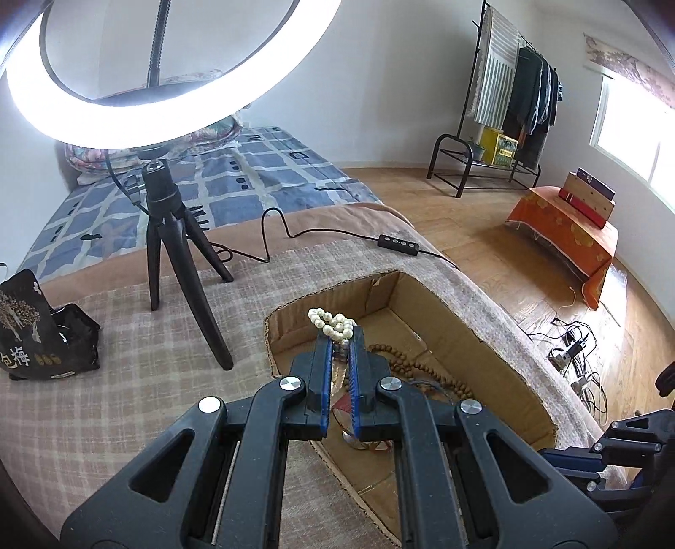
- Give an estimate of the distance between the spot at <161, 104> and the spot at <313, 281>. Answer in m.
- It comes to 0.274 metres.
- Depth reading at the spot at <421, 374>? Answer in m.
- Looks like 0.240 metres.
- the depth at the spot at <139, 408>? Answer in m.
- 0.172 metres or so.
